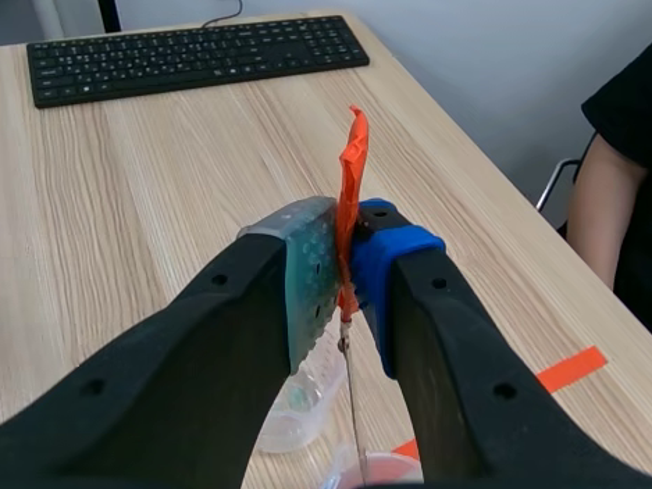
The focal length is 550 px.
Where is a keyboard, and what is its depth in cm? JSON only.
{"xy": [192, 56], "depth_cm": 71.1}
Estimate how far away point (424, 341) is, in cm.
8.3
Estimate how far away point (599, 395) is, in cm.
47.9
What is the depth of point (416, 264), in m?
0.10
